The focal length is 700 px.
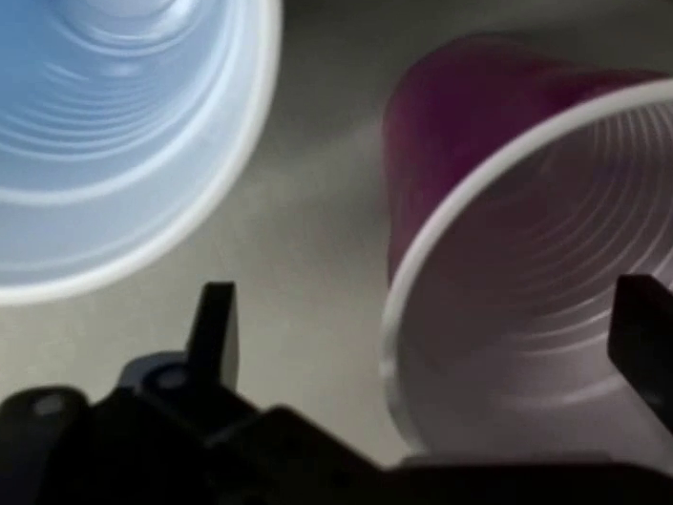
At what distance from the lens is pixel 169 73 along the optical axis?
19.6cm

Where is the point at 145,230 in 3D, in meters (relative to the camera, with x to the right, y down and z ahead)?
(-0.031, -0.004, 0.112)

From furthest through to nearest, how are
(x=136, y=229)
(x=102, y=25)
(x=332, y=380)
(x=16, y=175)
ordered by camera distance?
(x=332, y=380) → (x=102, y=25) → (x=16, y=175) → (x=136, y=229)

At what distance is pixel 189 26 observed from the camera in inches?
7.88

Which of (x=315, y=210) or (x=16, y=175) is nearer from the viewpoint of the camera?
(x=16, y=175)

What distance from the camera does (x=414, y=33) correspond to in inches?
8.39

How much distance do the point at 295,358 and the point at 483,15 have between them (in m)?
0.141

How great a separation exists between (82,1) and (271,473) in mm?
162

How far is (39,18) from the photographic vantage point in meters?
0.182

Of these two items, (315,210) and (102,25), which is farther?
(315,210)

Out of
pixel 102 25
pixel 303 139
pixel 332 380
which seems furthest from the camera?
pixel 332 380

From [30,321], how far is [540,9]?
0.206 meters

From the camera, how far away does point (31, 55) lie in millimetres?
172

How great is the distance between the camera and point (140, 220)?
117 millimetres

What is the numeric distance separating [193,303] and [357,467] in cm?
17.6

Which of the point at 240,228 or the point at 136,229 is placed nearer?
the point at 136,229

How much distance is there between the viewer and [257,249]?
24.5 cm

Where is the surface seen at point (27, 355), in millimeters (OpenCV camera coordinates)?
(-118, 39, 260)

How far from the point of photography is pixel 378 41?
0.700ft

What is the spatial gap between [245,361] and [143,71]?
0.121m

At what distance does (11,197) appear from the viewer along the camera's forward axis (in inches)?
5.15

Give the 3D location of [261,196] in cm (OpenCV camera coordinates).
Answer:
(-2.6, -1.9, 23.5)

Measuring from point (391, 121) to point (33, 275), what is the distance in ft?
0.423
